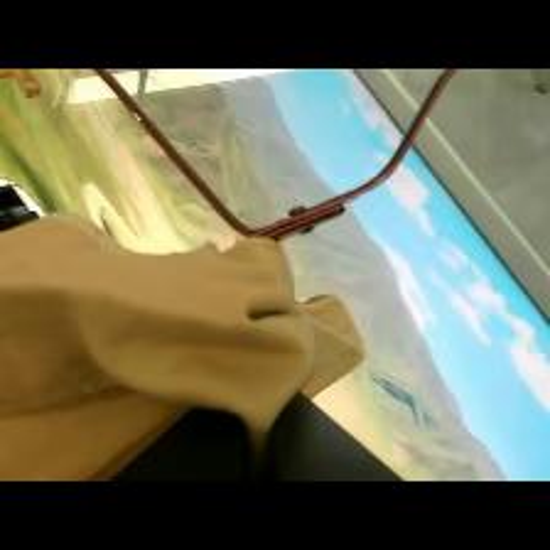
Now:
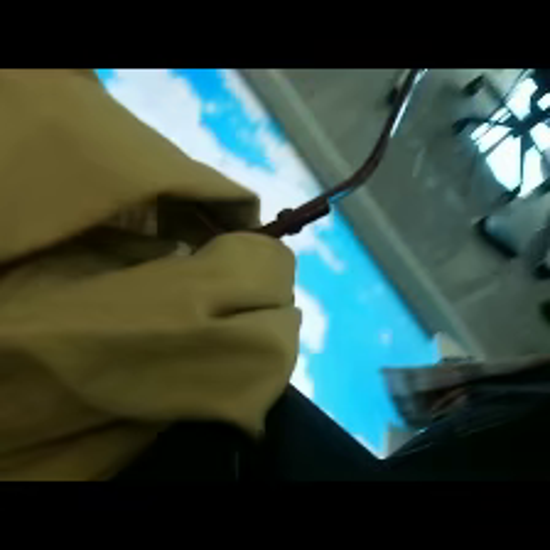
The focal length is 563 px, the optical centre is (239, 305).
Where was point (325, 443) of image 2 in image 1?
on the gripper
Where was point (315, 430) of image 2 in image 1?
on the gripper
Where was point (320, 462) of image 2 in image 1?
on the gripper
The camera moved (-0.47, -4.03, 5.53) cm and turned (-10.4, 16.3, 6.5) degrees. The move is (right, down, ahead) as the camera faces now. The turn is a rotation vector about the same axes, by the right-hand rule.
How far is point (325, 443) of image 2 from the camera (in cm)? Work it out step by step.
Match in image 1: it moves with the camera, so can't triangulate
Estimated depth ~ 11.7 cm
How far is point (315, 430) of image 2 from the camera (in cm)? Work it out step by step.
Match in image 1: it moves with the camera, so can't triangulate
Estimated depth ~ 12.5 cm
